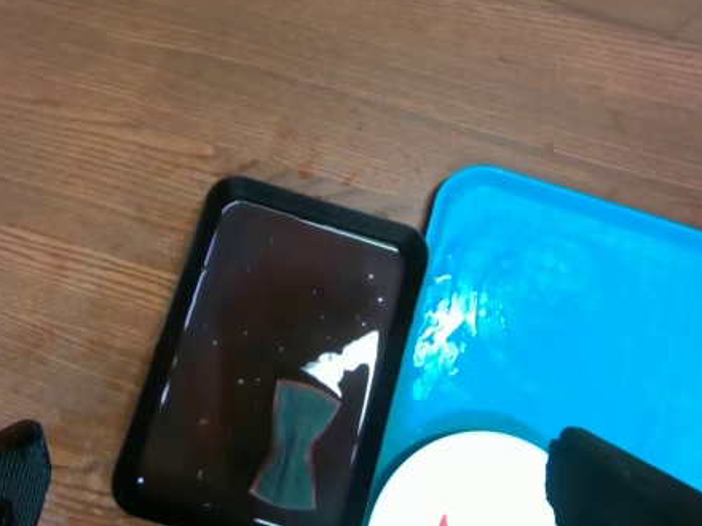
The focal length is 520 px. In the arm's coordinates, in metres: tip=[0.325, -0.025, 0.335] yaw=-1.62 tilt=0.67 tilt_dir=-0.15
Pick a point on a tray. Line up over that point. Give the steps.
Tray: at (591, 306)
Where the gripper would land: (263, 393)
Offset right in the picture ≈ 0.289 m
Offset up in the picture ≈ 0.077 m
Picture right, in the arm's axes = (cos(yaw), sin(yaw)) = (cos(-1.62), sin(-1.62)) = (-0.049, -0.999)
Picture up, in the arm's axes = (-sin(yaw), cos(yaw)) = (0.999, -0.049)
Move = offset right * picture right + offset up * picture up = 0.289 * (-0.049, -0.999) + 0.077 * (0.999, -0.049) = (0.063, -0.292) m
Target = tip + move = (0.325, -0.025) + (0.063, -0.292) = (0.388, -0.317) m
Distance to move = sqrt(0.063^2 + (-0.292)^2) = 0.299 m
Lined up before the move (within 0.02 m)? 0.299 >= 0.02, so no
